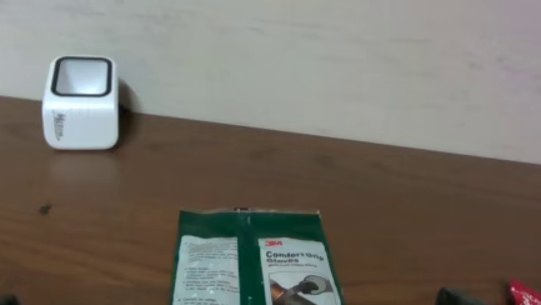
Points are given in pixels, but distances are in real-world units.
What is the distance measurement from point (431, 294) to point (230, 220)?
0.622 ft

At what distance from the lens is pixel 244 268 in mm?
334

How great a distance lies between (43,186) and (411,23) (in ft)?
1.63

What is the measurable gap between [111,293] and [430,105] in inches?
19.78

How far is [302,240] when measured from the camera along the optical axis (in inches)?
14.87

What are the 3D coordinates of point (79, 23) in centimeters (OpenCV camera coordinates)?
(-27.2, -18.4, 55.8)

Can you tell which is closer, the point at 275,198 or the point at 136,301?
the point at 136,301

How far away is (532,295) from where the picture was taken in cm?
36.8

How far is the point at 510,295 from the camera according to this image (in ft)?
1.22

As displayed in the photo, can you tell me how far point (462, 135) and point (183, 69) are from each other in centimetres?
42.2

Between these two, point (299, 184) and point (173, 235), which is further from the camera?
point (299, 184)

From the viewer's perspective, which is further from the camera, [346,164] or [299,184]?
[346,164]

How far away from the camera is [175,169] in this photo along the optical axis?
0.48m

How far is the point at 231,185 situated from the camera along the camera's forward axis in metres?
0.47

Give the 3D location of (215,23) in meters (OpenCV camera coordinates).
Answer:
(-0.077, -0.176, 0.561)

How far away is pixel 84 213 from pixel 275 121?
0.33 m

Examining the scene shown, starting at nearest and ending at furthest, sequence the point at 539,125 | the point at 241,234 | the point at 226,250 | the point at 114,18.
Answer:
1. the point at 226,250
2. the point at 241,234
3. the point at 114,18
4. the point at 539,125

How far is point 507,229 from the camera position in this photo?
47.2cm

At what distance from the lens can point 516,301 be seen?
1.161ft

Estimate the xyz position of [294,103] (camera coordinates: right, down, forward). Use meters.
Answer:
(0.033, -0.072, 0.611)

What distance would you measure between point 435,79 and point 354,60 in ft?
0.38

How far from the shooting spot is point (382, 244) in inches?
16.19

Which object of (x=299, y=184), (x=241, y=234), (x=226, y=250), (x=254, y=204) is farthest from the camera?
(x=299, y=184)
